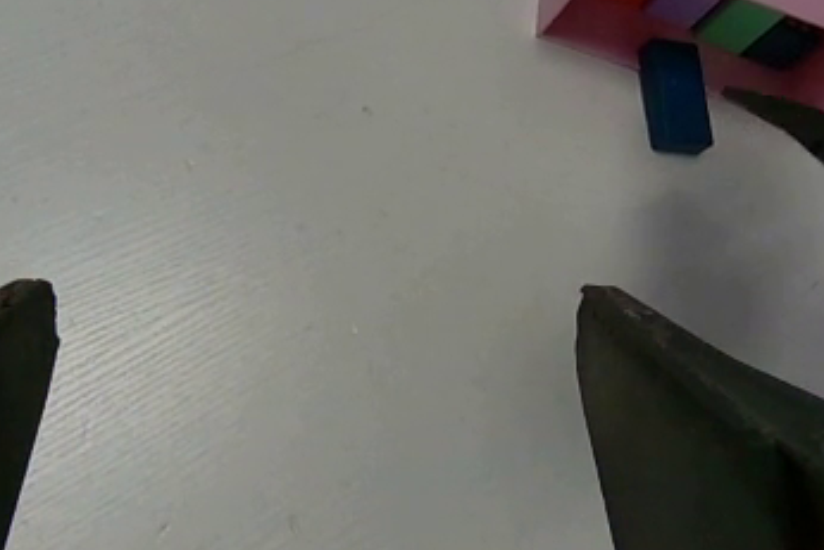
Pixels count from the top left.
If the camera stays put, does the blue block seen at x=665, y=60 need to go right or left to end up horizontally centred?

left

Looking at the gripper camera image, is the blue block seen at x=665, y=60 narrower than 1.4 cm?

no

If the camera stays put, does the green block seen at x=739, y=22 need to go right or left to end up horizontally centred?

left

